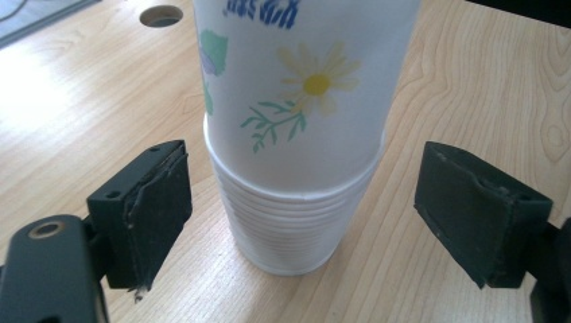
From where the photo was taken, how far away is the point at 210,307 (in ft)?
0.544

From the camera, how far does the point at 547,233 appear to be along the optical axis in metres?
0.067

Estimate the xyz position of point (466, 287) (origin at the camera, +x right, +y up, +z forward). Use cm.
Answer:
(11.0, -7.7, 17.6)

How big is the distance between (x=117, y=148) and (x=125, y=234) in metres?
0.187

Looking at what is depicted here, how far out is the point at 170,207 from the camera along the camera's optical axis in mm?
87

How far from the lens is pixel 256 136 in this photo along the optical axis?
0.075 meters

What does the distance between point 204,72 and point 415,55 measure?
296 mm

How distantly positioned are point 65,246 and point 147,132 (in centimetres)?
19.7

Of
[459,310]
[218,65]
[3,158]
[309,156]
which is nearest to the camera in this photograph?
[218,65]

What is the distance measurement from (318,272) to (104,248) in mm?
137

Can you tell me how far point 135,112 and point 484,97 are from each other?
0.318 m

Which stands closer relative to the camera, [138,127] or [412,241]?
[412,241]

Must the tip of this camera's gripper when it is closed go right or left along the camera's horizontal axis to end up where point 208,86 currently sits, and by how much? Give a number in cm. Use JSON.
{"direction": "left", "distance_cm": 3.0}

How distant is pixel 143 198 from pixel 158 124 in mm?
188

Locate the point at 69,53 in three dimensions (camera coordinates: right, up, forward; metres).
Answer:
(-0.217, 0.109, 0.291)

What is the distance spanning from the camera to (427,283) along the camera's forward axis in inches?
6.97

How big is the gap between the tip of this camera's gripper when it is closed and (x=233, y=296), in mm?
99

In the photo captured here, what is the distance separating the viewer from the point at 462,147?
0.239 meters

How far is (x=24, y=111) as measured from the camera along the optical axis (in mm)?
245

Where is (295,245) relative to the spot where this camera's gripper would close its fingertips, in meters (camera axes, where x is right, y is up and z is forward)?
(-0.005, -0.031, 0.021)

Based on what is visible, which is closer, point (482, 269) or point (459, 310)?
point (482, 269)

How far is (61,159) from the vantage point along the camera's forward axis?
0.219 m

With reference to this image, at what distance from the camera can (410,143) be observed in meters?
0.240

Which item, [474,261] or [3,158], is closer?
[474,261]

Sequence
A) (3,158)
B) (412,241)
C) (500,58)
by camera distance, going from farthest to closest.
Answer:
(500,58)
(3,158)
(412,241)

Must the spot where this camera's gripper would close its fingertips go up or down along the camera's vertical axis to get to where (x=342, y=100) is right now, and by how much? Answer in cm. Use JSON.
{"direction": "up", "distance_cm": 2.3}

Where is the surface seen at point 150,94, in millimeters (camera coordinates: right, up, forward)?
(-121, 60, 261)
